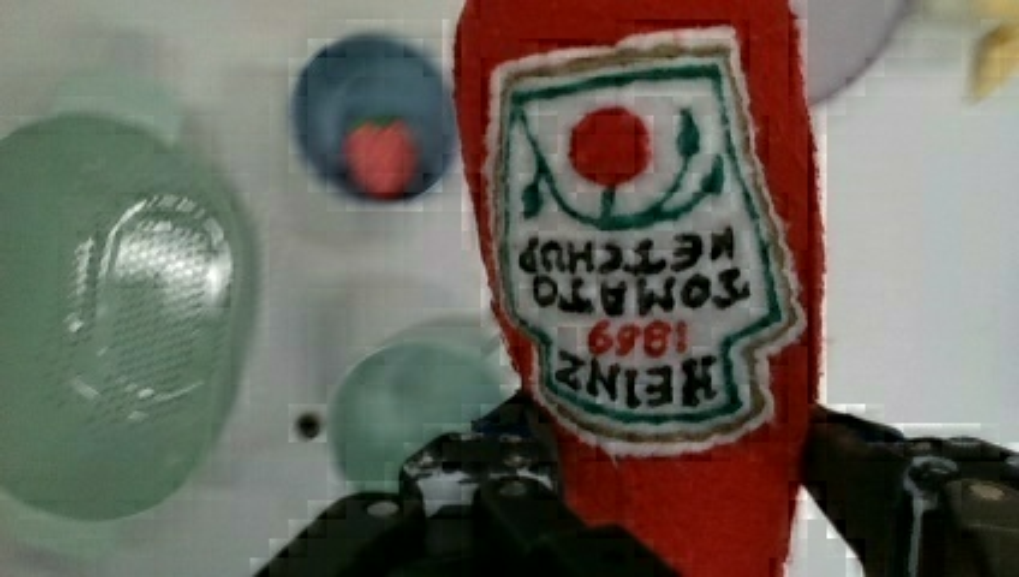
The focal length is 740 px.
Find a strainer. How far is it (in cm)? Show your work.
Pixel: (118, 313)
Endpoints: (128, 123), (128, 515)
Span in the image = 515 - 123 = 392 px
True span ≈ 25.1 cm
Depth = focal length × true span / span in the image = 740 × 25.1 / 392 = 47.4 cm
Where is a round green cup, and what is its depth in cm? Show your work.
Pixel: (414, 407)
Endpoints: (335, 458), (488, 334)
Span in the image = √((488 - 335)² + (458 - 334)²) = 197 px
True span ≈ 12.4 cm
Depth = focal length × true span / span in the image = 740 × 12.4 / 197 = 46.6 cm
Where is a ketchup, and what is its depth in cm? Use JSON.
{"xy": [650, 241], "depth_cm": 13.5}
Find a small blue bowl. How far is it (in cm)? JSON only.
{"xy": [373, 114], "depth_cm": 48.7}
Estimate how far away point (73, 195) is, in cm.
48.0
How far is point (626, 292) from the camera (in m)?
0.138
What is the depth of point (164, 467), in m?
0.469
